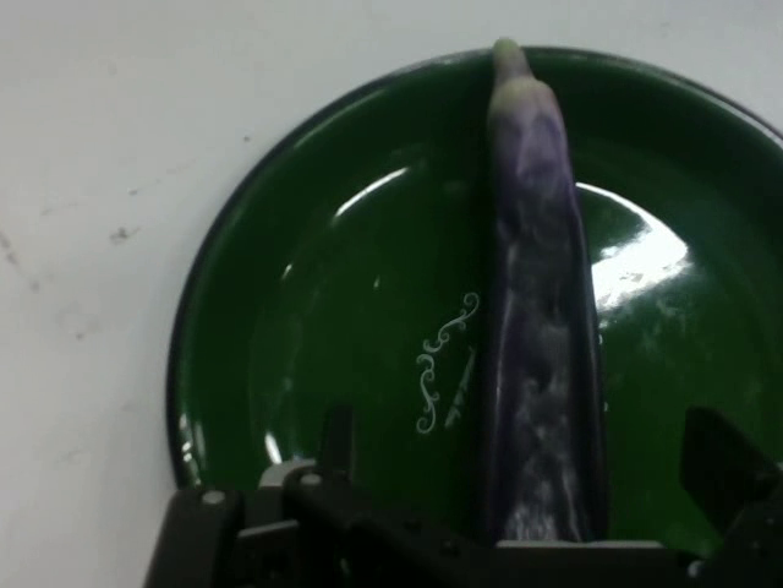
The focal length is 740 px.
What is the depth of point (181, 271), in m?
0.292
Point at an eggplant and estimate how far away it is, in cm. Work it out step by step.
Location: (538, 366)
Edge pixels: (491, 290), (592, 290)
Size in pixels = 592 - 491 = 101 px
Physical size ≈ 3.2 cm
Depth = focal length * physical size / size in pixels = 740 * 3.2 / 101 = 23.4 cm
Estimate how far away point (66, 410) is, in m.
0.275
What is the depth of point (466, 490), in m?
0.250
